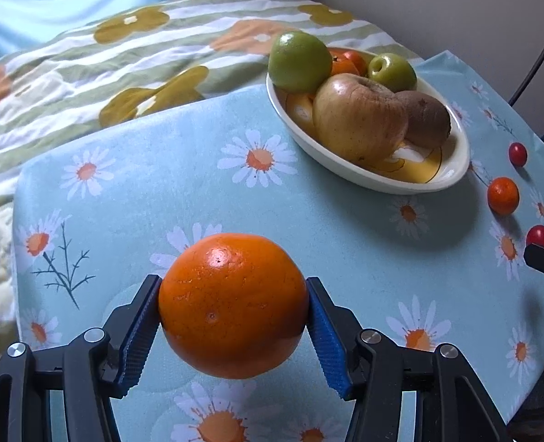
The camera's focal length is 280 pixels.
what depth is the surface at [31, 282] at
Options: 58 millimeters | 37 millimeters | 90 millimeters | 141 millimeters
141 millimeters

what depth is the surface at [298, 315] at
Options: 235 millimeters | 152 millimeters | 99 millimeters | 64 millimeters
99 millimeters

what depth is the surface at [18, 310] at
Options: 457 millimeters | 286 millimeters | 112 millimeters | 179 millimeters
112 millimeters

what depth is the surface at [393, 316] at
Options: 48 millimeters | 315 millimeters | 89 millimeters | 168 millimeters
168 millimeters

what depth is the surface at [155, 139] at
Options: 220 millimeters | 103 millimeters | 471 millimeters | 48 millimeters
220 millimeters

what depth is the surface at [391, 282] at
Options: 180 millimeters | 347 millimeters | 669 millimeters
180 millimeters

